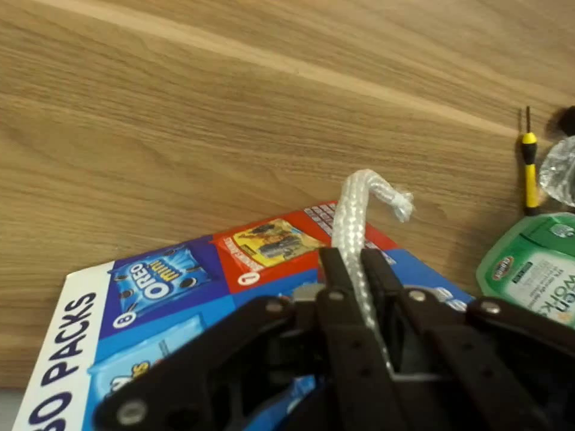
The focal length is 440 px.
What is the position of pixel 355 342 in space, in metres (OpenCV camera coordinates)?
(0.015, 0.028, 0.099)

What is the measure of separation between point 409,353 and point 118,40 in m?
0.285

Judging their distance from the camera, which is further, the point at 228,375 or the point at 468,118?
the point at 468,118

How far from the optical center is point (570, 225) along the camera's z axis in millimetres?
398

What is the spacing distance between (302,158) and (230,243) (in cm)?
9.5

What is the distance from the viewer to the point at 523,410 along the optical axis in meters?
0.077

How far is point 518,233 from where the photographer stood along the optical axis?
42.3cm

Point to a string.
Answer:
(350,219)

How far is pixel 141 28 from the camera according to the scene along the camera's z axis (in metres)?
0.304

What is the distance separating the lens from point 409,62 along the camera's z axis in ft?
1.186

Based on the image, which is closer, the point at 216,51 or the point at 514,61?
the point at 216,51

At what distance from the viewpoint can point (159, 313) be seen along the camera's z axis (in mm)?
261

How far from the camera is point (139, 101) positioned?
0.321 meters

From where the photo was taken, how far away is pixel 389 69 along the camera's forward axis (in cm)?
36.0

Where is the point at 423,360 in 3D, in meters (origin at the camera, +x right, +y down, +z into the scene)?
(0.033, 0.035, 0.107)

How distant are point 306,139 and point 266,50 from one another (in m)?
0.077

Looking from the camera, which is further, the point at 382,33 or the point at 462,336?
the point at 382,33

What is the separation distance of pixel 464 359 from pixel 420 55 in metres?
0.320
